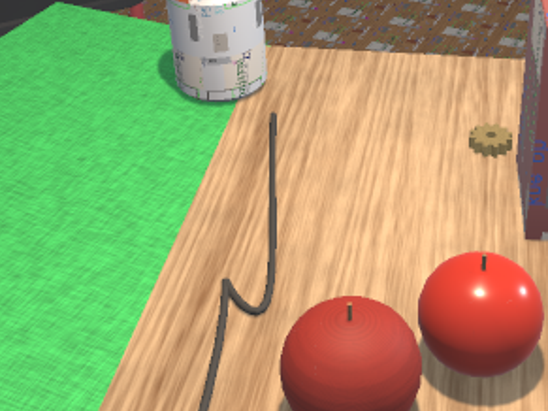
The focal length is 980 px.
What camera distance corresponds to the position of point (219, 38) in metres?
0.768

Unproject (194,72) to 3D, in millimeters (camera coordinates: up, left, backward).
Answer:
(107, 64, -792)

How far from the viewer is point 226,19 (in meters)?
0.760

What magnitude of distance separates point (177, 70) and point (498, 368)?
0.397 metres

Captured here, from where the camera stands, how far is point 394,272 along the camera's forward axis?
0.632 metres

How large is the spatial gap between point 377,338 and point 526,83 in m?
0.251

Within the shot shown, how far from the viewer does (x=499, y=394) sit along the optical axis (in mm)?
546

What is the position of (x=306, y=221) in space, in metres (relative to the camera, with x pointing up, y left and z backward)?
(-0.011, -0.022, -0.679)

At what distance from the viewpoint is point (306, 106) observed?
798 mm

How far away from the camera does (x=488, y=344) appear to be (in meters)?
0.518

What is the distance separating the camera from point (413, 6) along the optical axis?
2870 mm

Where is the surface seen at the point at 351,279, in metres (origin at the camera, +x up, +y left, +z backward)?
(-0.047, -0.049, -0.629)

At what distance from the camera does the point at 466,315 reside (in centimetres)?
51.9

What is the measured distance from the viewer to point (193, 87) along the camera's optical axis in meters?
0.803
